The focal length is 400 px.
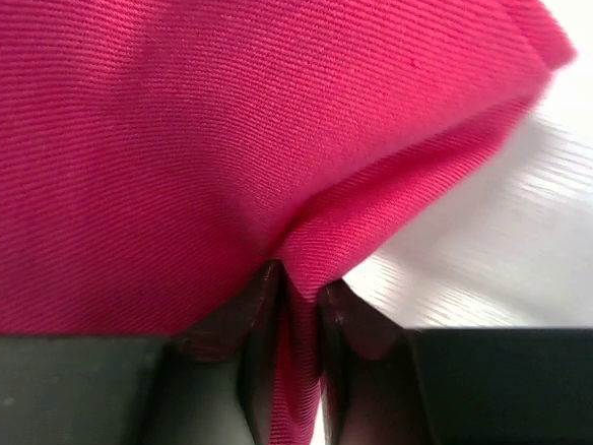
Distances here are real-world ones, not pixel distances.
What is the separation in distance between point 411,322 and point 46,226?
0.640 feet

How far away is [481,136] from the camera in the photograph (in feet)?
0.398

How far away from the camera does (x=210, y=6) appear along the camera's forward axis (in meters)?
0.111

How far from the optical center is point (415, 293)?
236mm

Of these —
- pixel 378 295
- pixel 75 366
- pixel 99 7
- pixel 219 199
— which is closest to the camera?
pixel 75 366

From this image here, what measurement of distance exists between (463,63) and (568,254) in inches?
5.52

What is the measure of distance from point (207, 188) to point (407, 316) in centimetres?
15.7

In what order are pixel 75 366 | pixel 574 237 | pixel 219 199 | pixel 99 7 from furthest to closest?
pixel 574 237
pixel 219 199
pixel 99 7
pixel 75 366

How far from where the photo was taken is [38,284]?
0.397 feet

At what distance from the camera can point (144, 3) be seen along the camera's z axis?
0.110 meters

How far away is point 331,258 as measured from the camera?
119 mm

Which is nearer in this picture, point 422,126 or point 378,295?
point 422,126

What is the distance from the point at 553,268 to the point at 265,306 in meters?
0.172

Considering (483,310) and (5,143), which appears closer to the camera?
(5,143)

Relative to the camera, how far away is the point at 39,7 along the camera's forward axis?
10.4cm

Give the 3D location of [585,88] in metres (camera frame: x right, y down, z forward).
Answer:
(0.141, -0.065, 0.191)

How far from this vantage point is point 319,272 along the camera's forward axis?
0.390 feet

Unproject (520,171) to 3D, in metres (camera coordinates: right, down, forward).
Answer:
(0.117, -0.027, 0.207)

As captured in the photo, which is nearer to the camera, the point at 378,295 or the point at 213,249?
the point at 213,249

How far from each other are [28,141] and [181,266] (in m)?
0.058

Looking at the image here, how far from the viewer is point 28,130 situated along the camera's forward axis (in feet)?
0.367

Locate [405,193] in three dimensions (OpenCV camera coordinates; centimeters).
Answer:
(3.3, -0.9, 12.2)
